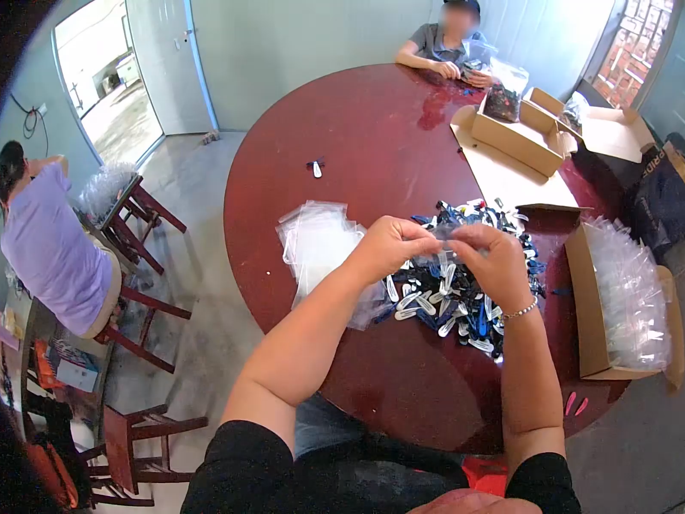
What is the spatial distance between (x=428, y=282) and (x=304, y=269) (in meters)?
0.200

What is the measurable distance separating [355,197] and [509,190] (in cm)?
37.2

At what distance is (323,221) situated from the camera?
0.479 m

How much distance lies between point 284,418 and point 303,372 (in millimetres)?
66

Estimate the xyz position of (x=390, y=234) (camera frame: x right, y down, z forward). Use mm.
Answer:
(60, -28, 324)

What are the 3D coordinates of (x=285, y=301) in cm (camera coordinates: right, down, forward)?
(-8.9, 6.9, 40.1)

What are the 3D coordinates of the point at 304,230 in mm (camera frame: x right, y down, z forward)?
(-68, -47, 466)

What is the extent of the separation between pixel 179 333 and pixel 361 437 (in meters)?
1.246

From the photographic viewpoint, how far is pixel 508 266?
256 mm

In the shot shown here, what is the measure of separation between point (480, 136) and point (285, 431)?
78.6cm

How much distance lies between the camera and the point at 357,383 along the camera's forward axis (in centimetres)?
40.0

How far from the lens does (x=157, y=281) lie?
4.593 feet

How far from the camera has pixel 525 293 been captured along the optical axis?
25.2 cm

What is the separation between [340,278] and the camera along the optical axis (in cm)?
31.8

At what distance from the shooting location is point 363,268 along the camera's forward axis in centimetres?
32.0

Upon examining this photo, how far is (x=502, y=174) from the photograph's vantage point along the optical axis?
0.554 metres

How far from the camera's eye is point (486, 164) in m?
0.570
